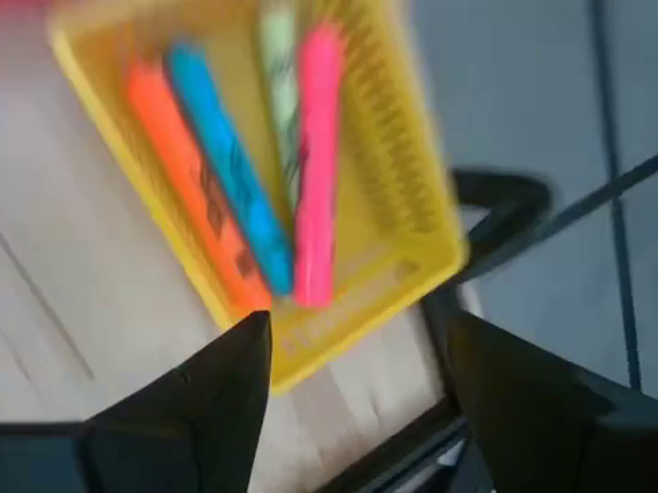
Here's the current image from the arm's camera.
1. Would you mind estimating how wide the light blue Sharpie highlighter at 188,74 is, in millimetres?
My estimate is 15 millimetres.
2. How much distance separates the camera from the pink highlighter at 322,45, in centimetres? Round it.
About 19 centimetres from the camera.
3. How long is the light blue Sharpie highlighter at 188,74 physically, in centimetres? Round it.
12 centimetres end to end.
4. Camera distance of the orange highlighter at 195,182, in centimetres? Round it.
About 19 centimetres from the camera.
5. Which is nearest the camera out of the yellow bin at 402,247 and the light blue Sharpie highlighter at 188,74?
That's the light blue Sharpie highlighter.
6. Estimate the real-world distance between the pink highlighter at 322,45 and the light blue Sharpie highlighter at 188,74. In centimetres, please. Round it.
The distance is about 6 centimetres.
